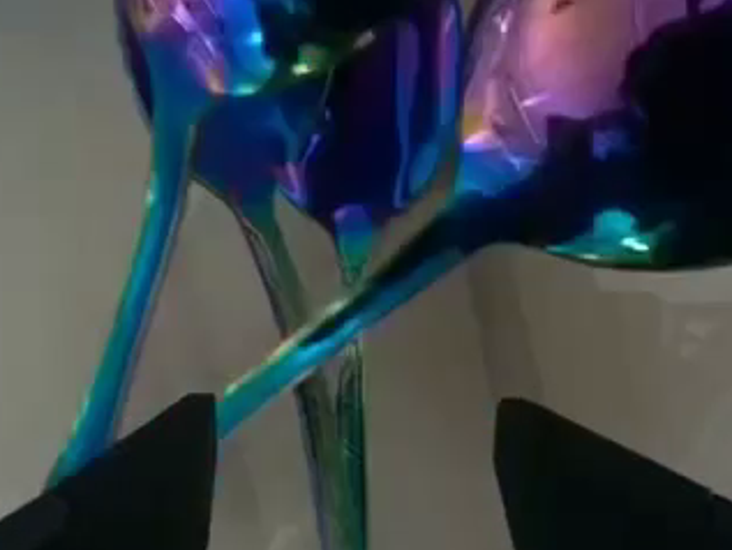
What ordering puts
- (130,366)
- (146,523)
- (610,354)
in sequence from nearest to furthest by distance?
(146,523) → (610,354) → (130,366)

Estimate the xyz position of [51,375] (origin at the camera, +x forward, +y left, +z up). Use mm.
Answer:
(179, 78, -25)

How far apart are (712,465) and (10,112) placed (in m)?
0.175

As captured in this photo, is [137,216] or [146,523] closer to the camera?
[146,523]

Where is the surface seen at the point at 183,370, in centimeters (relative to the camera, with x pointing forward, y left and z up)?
(17.1, 4.3, -2.2)

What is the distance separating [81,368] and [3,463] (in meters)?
0.035

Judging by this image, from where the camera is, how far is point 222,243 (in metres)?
0.168

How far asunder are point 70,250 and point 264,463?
2.73 inches

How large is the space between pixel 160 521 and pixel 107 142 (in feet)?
0.403

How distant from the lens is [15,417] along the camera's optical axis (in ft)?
0.594

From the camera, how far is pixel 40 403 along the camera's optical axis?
17.9 cm

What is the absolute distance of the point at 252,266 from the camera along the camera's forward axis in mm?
167

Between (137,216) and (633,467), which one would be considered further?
(137,216)

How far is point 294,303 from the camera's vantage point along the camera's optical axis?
165 mm

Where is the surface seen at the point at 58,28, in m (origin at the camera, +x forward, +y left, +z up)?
(0.174, 0.073, 0.059)

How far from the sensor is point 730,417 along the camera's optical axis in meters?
0.150

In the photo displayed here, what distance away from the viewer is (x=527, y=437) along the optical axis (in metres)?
0.095

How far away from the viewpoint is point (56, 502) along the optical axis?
0.068m

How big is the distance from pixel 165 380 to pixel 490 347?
7.5 cm

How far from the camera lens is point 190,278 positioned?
17.0 centimetres

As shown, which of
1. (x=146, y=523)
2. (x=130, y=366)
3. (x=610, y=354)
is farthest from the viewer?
(x=130, y=366)

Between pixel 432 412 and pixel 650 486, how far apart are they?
0.085 meters

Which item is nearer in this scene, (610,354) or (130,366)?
(610,354)
